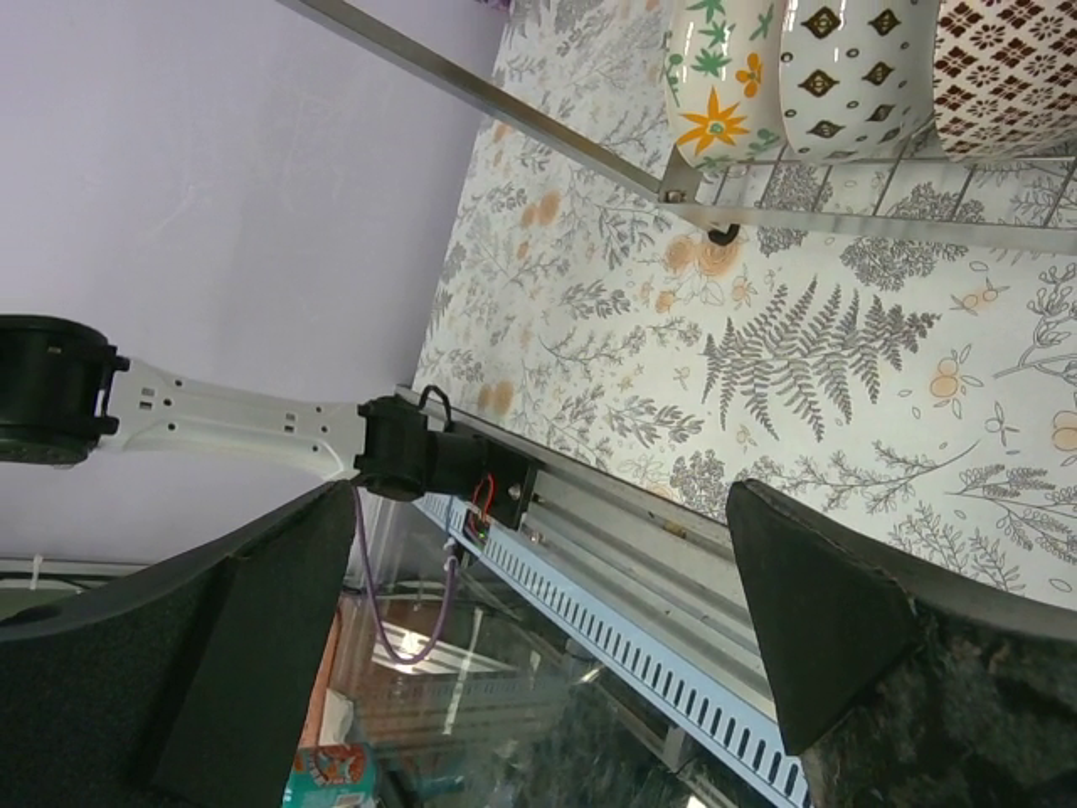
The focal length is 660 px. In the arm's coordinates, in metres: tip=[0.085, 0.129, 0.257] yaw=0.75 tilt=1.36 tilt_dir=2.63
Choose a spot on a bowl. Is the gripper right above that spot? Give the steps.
Bowl: pixel (854, 74)
Where the gripper would land: (1019, 559)
Gap right in the image ≈ 0.022 m (as if seen from straight overhead; perspective puts the point's pixel left of the landing spot)
Gap up in the image ≈ 0.184 m
Image right, in the arm's axes = (cos(yaw), sin(yaw)) = (cos(0.75), sin(0.75)) = (0.732, 0.682)
Image up, in the arm's axes = (-sin(yaw), cos(yaw)) = (-0.682, 0.732)
Move = gap right × image right + gap up × image up = 0.022 × (0.732, 0.682) + 0.184 × (-0.682, 0.732) = (-0.109, 0.150) m
Target = tip + move = (0.085, 0.129) + (-0.109, 0.150) = (-0.024, 0.279) m
Length of the move = √((-0.109)² + 0.150²) = 0.185 m
Lined up (within 0.02 m)? 0.185 ≥ 0.02, so no
